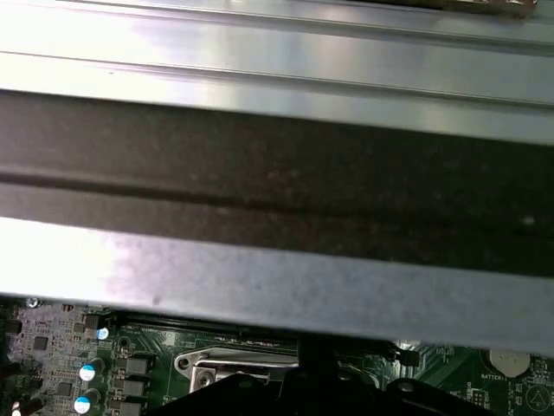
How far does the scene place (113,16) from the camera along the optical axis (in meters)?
0.222

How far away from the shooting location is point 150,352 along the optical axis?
17.4 centimetres

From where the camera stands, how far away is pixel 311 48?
22.0cm

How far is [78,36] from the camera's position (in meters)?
0.222

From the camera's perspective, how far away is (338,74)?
0.719 feet

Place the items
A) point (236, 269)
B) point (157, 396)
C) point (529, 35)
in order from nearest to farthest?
point (236, 269) → point (157, 396) → point (529, 35)

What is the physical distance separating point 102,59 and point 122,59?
13mm

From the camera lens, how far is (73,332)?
175 mm

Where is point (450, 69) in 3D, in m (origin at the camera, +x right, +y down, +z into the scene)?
(0.113, -0.093, 0.218)

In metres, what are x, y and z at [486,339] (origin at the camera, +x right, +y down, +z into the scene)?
(0.018, 0.011, 0.029)

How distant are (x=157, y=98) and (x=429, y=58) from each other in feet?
0.580

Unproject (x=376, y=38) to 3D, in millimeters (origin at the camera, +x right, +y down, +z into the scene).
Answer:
(65, -114, 220)

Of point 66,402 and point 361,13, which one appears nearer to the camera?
point 66,402

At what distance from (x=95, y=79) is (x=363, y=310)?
9.71 inches

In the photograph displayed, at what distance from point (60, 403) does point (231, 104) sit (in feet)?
0.626

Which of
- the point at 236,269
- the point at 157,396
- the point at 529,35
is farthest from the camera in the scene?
the point at 529,35

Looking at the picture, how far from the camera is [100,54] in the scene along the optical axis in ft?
0.724

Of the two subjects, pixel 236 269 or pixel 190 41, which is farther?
pixel 190 41

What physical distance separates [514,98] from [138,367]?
270 millimetres

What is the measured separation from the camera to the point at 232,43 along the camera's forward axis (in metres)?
0.220

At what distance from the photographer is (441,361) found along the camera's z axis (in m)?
0.172

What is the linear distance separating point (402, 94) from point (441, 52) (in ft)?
0.123

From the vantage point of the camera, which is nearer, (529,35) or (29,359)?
(29,359)
